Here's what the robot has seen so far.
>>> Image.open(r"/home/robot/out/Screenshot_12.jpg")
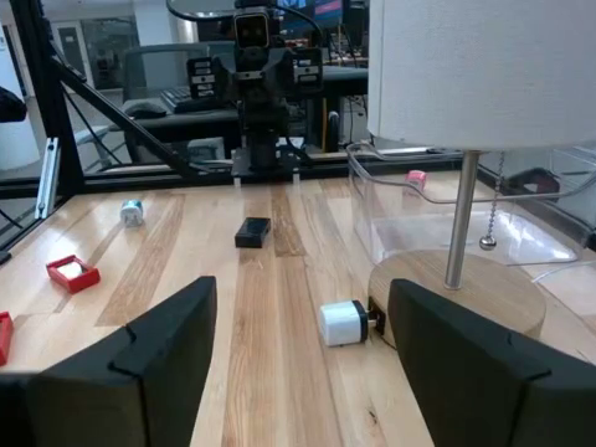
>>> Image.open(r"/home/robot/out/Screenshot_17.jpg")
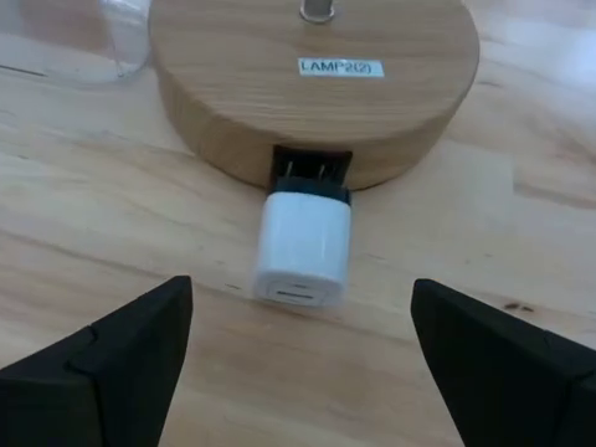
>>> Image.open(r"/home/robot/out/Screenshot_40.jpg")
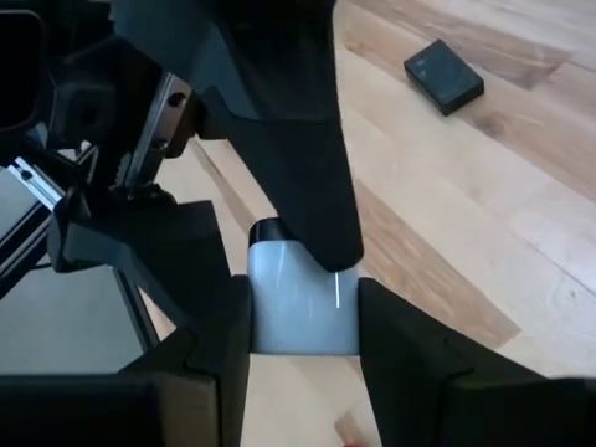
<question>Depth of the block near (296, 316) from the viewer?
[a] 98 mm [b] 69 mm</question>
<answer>[a] 98 mm</answer>
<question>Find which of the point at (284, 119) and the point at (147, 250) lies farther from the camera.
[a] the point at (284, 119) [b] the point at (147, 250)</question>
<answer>[b] the point at (147, 250)</answer>
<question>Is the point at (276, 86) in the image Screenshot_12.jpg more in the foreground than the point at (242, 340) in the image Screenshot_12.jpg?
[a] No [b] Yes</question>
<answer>[a] No</answer>
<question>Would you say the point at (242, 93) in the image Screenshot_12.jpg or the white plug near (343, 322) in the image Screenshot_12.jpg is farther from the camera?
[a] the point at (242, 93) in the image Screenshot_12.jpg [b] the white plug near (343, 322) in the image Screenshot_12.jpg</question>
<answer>[a] the point at (242, 93) in the image Screenshot_12.jpg</answer>
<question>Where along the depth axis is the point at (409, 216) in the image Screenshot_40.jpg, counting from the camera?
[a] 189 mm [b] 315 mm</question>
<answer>[b] 315 mm</answer>
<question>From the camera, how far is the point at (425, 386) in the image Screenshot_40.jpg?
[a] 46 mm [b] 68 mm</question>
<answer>[b] 68 mm</answer>
